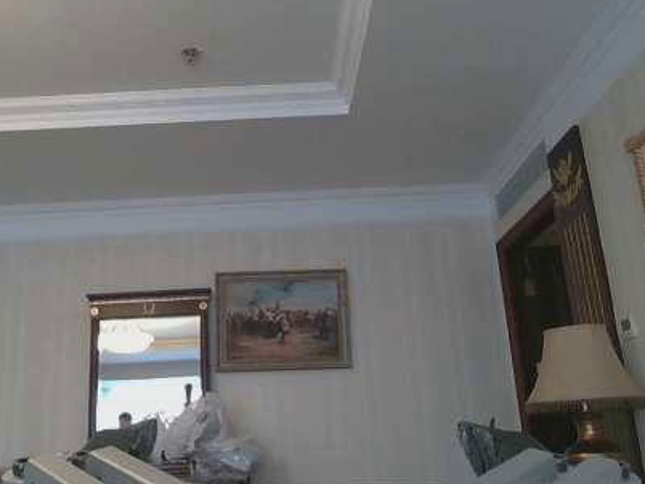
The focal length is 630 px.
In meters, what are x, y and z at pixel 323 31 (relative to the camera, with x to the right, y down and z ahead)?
(-0.001, -0.903, 2.770)

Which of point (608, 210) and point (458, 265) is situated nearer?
point (608, 210)

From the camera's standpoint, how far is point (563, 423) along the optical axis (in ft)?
11.438

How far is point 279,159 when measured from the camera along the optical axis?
3590mm

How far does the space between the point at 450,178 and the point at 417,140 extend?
0.619 meters

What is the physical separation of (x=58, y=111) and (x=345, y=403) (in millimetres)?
2230

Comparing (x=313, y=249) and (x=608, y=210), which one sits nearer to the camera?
(x=608, y=210)

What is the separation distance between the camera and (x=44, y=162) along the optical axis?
3.369 meters

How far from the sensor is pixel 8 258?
3.825 m

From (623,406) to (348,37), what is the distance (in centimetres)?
183.6

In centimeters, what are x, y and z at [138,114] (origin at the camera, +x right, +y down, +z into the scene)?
(-90.6, -62.8, 308.5)

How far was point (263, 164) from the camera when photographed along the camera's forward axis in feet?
11.860

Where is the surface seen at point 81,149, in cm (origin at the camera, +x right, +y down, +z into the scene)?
(-127.5, -48.8, 327.0)

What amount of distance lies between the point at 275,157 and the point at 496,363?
1791 millimetres

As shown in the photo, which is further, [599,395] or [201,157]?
[201,157]

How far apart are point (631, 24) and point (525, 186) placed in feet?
3.891

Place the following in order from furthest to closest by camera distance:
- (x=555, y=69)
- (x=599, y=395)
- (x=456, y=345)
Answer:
(x=456, y=345) → (x=555, y=69) → (x=599, y=395)

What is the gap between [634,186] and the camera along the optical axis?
252.3 centimetres

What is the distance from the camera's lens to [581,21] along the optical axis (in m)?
2.676

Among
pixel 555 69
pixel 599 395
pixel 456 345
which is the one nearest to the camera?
pixel 599 395

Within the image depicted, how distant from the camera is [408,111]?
3.221 m

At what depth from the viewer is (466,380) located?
3.750m

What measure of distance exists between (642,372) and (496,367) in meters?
1.354
